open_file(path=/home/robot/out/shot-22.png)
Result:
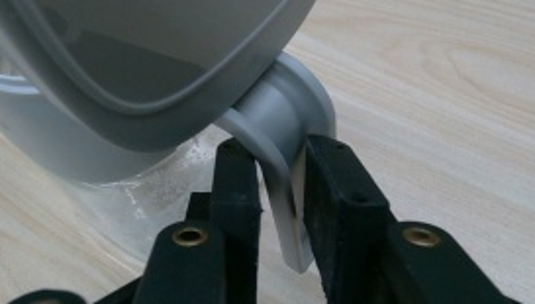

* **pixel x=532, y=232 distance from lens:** 17cm
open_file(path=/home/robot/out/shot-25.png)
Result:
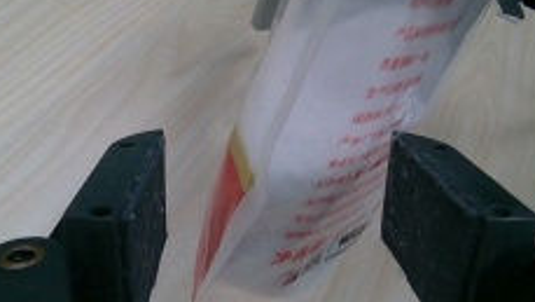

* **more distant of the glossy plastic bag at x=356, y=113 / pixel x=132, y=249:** The glossy plastic bag at x=356, y=113
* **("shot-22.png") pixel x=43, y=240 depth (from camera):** 17cm
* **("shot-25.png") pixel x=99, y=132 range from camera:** 28cm
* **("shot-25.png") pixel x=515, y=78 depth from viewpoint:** 41cm
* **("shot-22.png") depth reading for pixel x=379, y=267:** 8cm
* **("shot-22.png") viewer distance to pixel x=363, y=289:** 8cm
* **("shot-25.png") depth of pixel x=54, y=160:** 26cm
